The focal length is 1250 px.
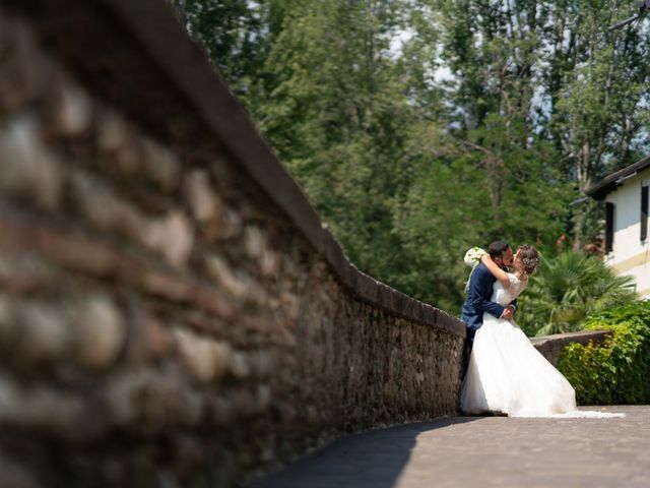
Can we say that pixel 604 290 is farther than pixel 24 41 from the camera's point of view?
Yes

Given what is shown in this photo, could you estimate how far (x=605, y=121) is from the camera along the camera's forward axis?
45594mm

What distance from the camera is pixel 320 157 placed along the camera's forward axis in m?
39.5

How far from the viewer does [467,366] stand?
14.1 m

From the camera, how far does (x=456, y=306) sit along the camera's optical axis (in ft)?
141

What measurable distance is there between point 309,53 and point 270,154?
34653 mm

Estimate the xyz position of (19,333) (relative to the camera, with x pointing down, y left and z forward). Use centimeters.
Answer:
(20, 67, 273)

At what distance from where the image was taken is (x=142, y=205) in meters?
3.62

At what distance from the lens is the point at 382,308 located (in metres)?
8.84

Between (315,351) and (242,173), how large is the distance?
188cm

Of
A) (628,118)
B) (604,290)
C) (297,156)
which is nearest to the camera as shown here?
(604,290)

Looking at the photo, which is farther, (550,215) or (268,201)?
(550,215)

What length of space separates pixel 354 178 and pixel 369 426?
32.2m

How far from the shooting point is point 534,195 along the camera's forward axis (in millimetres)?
42781

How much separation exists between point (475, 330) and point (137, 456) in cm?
1080

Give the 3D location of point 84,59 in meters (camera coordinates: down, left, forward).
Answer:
(-0.46, 0.59, 3.09)

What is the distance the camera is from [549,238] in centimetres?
4331

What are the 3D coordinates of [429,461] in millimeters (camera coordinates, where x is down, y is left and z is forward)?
(1042, -500, 6000)

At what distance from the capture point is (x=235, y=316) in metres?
4.76

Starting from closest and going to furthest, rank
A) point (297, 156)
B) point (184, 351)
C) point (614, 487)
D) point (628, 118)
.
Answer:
point (184, 351) → point (614, 487) → point (297, 156) → point (628, 118)

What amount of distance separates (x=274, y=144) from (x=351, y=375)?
30.9 m

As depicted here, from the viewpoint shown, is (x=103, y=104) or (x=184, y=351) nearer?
(x=103, y=104)

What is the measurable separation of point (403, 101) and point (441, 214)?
13.8 ft
